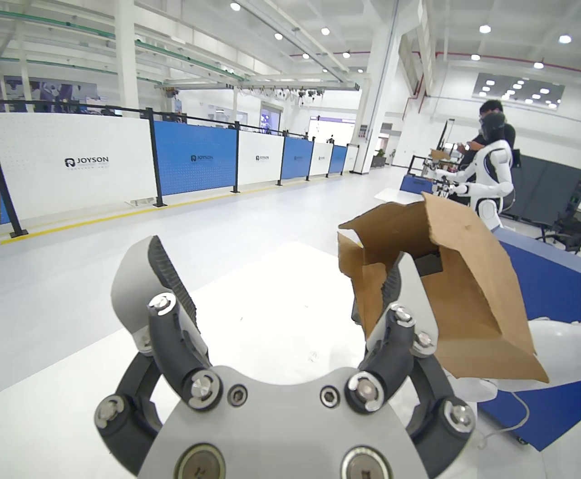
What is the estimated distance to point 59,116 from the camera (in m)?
1.787

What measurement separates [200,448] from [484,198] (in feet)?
8.657

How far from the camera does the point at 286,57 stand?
6.866m

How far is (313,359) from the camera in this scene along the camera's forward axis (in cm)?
40.2

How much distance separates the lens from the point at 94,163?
2174mm

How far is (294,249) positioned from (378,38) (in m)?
7.526

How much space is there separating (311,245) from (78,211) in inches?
105.22

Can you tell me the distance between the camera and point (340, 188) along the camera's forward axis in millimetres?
5311

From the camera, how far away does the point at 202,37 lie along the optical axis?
510.8cm

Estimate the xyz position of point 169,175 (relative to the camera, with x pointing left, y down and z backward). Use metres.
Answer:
(1.513, -0.940, -2.860)

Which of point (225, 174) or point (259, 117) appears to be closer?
point (225, 174)

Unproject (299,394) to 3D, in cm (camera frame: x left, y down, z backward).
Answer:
(-0.5, 4.2, -6.1)

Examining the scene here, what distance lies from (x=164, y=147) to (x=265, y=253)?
1.933 meters

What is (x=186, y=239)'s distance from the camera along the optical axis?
219.5 centimetres

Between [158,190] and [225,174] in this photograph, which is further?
[225,174]

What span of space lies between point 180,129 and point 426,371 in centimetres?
336.6

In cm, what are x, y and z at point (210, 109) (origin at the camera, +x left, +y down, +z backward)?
(216.6, -409.7, -636.4)

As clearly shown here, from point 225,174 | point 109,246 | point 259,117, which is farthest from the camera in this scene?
point 259,117

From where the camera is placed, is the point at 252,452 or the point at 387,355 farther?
the point at 387,355

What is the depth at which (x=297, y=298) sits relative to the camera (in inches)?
21.75

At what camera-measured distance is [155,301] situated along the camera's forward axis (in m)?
0.077

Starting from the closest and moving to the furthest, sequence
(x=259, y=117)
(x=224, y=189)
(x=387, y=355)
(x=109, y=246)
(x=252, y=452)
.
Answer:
(x=252, y=452) → (x=387, y=355) → (x=109, y=246) → (x=224, y=189) → (x=259, y=117)

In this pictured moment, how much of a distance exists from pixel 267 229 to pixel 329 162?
432.9 cm
